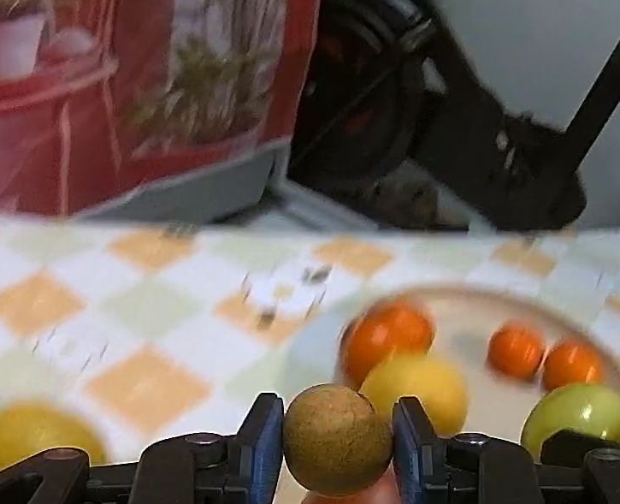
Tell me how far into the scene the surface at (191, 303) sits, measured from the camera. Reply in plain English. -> Measured from the camera, the surface at (191, 303) is 43.1 cm away.
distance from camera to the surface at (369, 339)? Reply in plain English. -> The surface at (369, 339) has a depth from the camera of 36.7 cm.
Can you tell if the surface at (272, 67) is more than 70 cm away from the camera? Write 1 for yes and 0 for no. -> 1
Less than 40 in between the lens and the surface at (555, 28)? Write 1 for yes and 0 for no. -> 0
